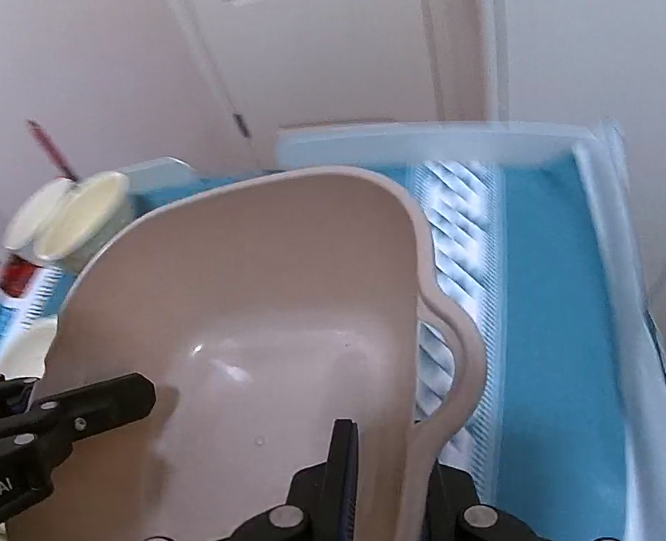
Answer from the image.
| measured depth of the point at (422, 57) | 1217mm. |
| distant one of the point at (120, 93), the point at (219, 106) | The point at (219, 106). |
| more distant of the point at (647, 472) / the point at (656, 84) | The point at (656, 84). |
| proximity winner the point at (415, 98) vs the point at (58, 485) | The point at (58, 485). |
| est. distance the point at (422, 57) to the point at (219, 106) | 775mm. |
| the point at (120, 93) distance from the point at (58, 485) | 1266mm. |
